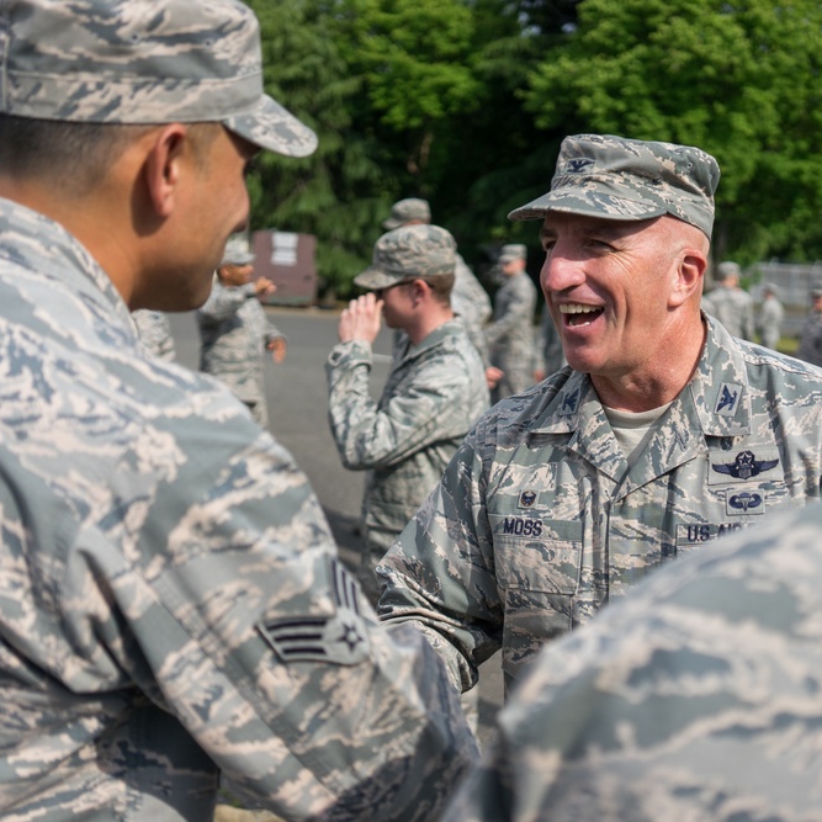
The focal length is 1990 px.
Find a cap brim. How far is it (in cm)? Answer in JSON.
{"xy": [588, 206], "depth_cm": 234.2}
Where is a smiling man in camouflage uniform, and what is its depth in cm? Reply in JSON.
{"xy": [618, 423], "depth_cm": 235.9}
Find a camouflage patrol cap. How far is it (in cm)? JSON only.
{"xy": [630, 181], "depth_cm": 237.2}
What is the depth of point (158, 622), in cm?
161.3
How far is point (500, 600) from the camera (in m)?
2.30
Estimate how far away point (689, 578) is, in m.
1.44
